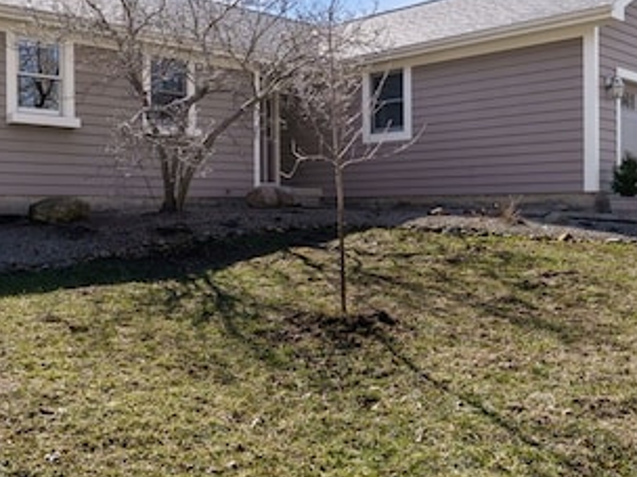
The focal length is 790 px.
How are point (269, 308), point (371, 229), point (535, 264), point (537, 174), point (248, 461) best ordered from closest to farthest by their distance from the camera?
point (248, 461)
point (269, 308)
point (535, 264)
point (371, 229)
point (537, 174)

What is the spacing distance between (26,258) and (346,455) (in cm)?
501

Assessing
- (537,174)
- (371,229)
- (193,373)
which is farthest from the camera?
(537,174)

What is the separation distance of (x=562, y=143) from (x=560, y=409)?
8586 millimetres

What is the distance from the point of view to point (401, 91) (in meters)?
13.9

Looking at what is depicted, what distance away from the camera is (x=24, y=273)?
7.20 metres

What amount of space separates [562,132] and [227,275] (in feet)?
22.7

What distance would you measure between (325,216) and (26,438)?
7.26 meters

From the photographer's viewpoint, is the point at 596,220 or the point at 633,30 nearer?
the point at 596,220

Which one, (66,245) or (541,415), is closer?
(541,415)

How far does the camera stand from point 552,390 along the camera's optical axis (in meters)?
4.54

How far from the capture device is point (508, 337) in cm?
547

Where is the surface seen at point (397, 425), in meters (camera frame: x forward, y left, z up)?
(4.09, -0.37, -0.92)

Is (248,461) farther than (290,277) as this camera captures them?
No

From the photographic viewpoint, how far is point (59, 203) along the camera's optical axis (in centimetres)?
942

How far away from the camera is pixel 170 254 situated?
8192 mm

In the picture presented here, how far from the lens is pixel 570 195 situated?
12134 mm

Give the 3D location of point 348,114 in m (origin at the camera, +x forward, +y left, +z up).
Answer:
(14.21, -0.52, 2.24)

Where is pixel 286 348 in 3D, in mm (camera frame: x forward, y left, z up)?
(5234, 223, -709)

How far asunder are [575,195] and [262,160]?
5.11m

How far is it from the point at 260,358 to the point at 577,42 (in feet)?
29.0

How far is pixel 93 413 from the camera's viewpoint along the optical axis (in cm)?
403

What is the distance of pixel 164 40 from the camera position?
9874mm
